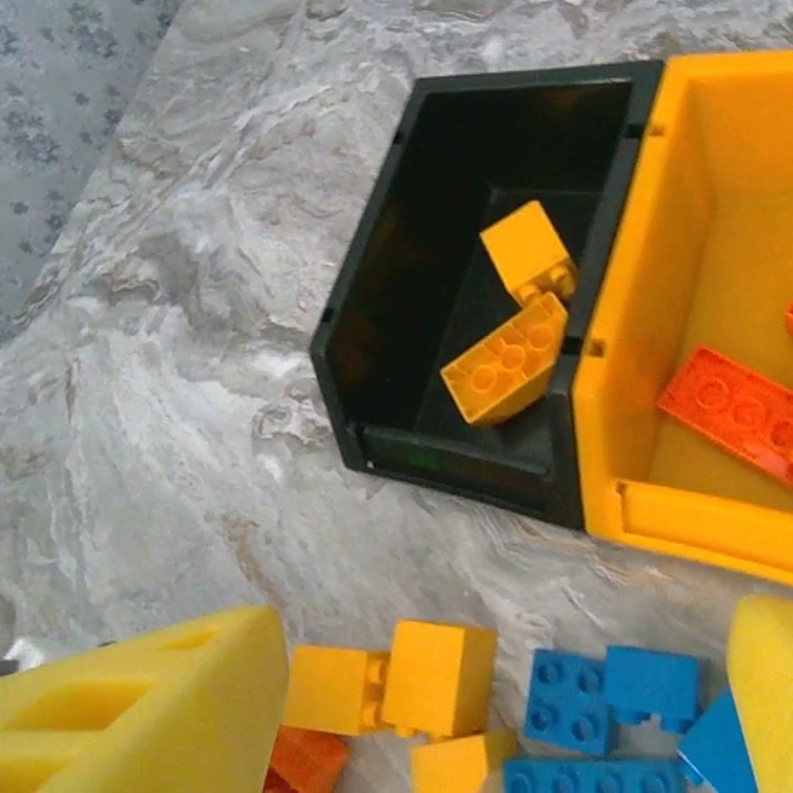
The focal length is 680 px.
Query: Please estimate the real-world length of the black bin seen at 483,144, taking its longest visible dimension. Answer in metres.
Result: ~0.181 metres
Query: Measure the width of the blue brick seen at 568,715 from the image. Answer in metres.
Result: ~0.030 metres
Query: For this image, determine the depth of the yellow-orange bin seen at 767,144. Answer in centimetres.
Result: ~27.2 centimetres
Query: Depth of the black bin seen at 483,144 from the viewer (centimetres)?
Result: ~33.4 centimetres
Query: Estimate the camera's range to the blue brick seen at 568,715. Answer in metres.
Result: ~0.246 metres
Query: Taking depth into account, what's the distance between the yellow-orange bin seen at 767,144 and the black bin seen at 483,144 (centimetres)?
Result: ~13.4 centimetres
